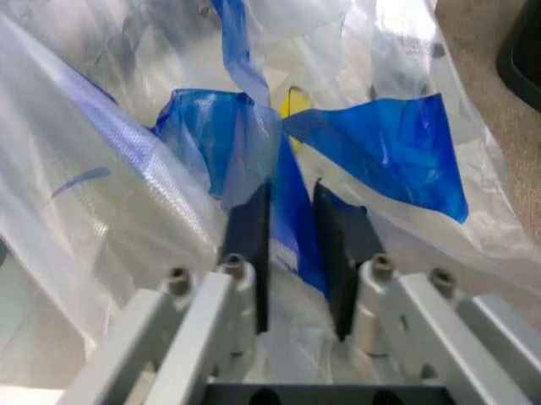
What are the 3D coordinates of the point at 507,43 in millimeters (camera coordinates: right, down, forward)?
(523, -262, 599)

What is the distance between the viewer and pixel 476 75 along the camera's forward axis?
64.6 centimetres

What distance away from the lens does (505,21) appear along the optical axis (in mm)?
676

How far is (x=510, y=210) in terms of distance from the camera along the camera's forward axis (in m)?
0.515

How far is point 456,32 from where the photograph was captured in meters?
0.701

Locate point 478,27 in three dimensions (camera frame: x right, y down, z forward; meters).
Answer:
(0.531, -0.334, 0.693)

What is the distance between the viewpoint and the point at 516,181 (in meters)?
0.539

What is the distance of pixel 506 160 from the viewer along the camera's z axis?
0.559 m

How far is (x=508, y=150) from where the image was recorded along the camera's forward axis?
22.29 inches

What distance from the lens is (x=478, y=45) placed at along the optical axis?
675 millimetres

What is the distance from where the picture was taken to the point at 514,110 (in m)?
0.594
